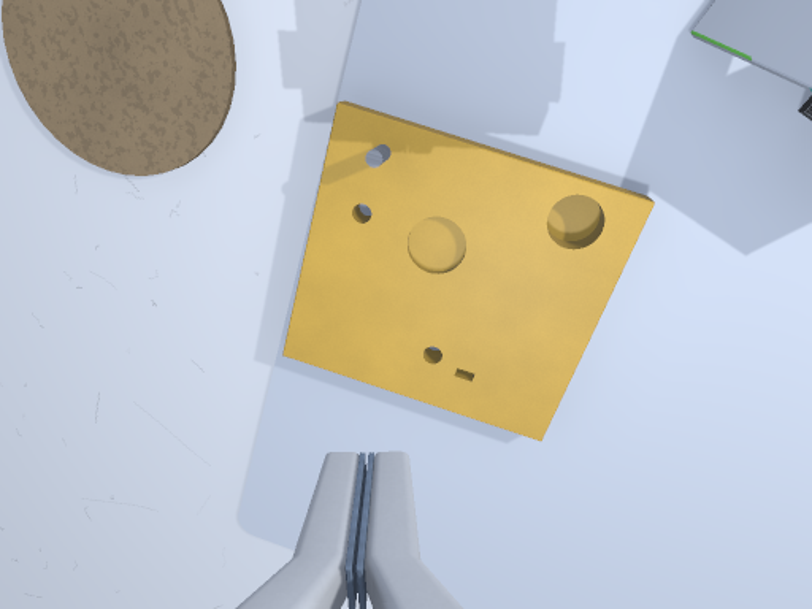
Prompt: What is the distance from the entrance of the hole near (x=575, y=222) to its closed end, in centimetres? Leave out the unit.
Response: 1

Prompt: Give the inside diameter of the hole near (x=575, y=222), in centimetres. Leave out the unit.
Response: 2

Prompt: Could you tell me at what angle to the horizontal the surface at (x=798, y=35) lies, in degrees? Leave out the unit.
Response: 46

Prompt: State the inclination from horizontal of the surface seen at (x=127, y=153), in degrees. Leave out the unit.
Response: 0

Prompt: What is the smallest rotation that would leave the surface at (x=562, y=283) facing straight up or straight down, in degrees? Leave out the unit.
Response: 0

